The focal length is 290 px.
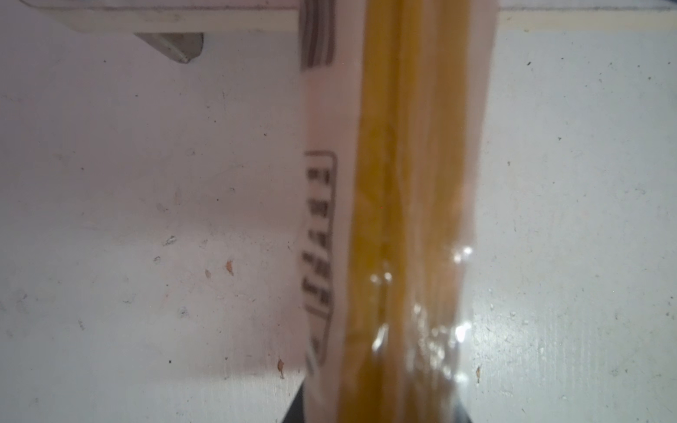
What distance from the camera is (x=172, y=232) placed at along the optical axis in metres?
0.175

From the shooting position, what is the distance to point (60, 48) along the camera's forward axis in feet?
0.545

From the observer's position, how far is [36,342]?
0.599 ft

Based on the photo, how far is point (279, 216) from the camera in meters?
0.173

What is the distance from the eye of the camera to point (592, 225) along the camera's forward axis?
0.170 meters

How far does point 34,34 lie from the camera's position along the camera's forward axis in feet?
0.544

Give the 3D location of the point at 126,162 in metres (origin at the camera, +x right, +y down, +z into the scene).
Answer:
(-0.113, -0.026, 0.172)

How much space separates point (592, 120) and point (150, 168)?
0.863 ft

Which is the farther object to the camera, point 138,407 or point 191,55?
point 138,407

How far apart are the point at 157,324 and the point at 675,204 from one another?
0.329 meters

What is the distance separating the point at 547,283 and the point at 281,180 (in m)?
0.175

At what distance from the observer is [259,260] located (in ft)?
0.577

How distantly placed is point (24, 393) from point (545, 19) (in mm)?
311

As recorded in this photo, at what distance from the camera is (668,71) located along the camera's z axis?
15.9cm

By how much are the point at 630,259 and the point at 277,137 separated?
0.235 meters

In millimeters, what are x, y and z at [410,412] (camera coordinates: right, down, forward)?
(17, 43, 67)

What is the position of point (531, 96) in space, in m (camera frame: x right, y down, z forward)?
(0.118, -0.066, 0.162)

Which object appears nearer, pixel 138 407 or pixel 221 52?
pixel 221 52

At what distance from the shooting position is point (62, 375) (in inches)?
7.25

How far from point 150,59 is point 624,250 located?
30.3 centimetres
